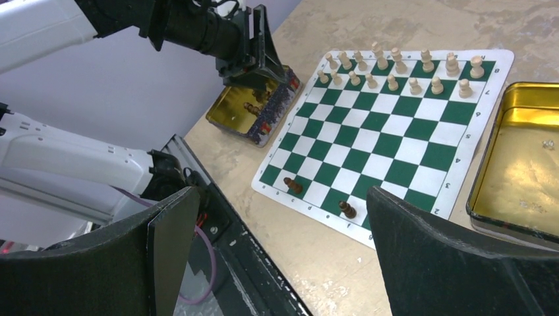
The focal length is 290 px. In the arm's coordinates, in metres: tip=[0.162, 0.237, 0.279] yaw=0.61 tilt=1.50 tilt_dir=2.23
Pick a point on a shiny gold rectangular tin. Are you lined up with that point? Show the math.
Shiny gold rectangular tin: at (513, 202)
Where the gripper would land if lowered straight down: (407, 282)
Error right in the picture ≈ 0.132 m
Error up in the picture ≈ 0.070 m
Picture right, in the arm's axes = (cos(yaw), sin(yaw)) = (cos(0.61), sin(0.61)) = (0.820, 0.573)
Picture up, in the arm's axes = (-sin(yaw), cos(yaw)) = (-0.573, 0.820)
Move = error right * picture right + error up * picture up = 0.132 * (0.820, 0.573) + 0.070 * (-0.573, 0.820) = (0.068, 0.133) m
Goal = tip + move = (0.162, 0.237) + (0.068, 0.133) = (0.230, 0.370) m
Distance to move = sqrt(0.068^2 + 0.133^2) = 0.149 m
Lined up (within 0.02 m)? 0.149 >= 0.02, so no
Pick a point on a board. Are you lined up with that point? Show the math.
Board: at (366, 137)
Where the gripper would land if lowered straight down: (407, 282)
Error right in the picture ≈ -0.013 m
Error up in the picture ≈ 0.221 m
Picture right, in the arm's axes = (cos(yaw), sin(yaw)) = (cos(0.61), sin(0.61)) = (0.820, 0.573)
Picture up, in the arm's axes = (-sin(yaw), cos(yaw)) = (-0.573, 0.820)
Move = error right * picture right + error up * picture up = -0.013 * (0.820, 0.573) + 0.221 * (-0.573, 0.820) = (-0.137, 0.174) m
Goal = tip + move = (0.162, 0.237) + (-0.137, 0.174) = (0.025, 0.411) m
Distance to move = sqrt((-0.137)^2 + 0.174^2) = 0.221 m
Lined up (within 0.02 m)? 0.221 >= 0.02, so no
